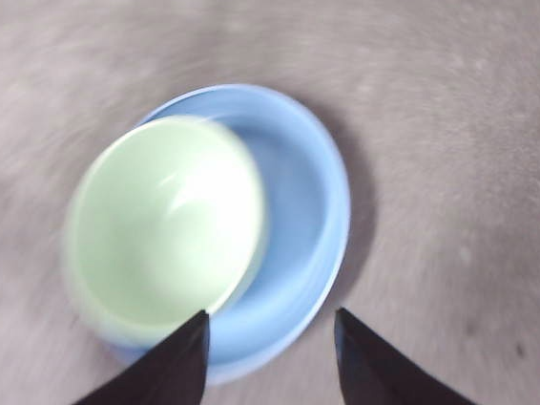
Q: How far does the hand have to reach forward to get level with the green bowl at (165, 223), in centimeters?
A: approximately 18.8 cm
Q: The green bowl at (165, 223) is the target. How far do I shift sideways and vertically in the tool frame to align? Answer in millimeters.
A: left: 77 mm, then down: 44 mm
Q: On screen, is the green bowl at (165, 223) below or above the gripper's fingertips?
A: above
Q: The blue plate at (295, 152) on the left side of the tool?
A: no
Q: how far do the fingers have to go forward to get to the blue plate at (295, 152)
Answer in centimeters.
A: approximately 18.6 cm
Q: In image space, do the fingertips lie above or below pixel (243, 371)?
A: above
